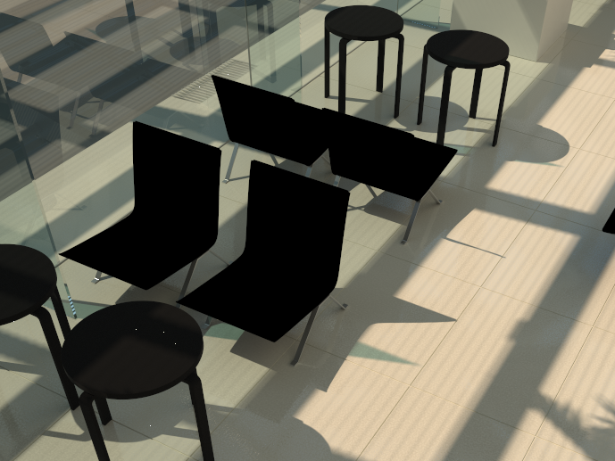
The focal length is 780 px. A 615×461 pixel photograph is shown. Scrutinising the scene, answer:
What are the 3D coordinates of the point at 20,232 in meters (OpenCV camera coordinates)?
(-1.74, 0.03, 5.01)

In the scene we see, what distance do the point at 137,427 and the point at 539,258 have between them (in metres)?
3.14

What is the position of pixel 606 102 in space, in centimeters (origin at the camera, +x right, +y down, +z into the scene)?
(289, -122, 781)

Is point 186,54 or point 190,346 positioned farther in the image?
point 186,54

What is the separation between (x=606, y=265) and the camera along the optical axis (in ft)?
18.6

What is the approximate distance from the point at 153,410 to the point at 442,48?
393 centimetres

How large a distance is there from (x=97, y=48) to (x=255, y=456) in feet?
9.61

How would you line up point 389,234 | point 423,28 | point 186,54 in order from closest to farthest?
point 389,234 < point 186,54 < point 423,28

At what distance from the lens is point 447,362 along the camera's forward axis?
15.9 feet

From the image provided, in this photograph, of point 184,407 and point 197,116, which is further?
point 197,116

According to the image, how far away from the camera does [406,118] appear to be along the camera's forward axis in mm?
7526

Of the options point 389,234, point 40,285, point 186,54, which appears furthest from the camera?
point 186,54

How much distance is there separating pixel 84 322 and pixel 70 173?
1.85 m

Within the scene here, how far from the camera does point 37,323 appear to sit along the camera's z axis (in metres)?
5.20

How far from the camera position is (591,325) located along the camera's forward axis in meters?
5.13

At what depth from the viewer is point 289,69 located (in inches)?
273

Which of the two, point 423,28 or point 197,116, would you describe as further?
point 423,28

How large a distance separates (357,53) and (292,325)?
469 cm

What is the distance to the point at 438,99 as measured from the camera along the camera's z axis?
784 cm

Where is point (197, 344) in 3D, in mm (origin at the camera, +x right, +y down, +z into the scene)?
(-546, 560, 3883)

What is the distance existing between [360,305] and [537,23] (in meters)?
4.41

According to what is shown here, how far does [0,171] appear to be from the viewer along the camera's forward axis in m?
4.78

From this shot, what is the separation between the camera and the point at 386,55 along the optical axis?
8636mm
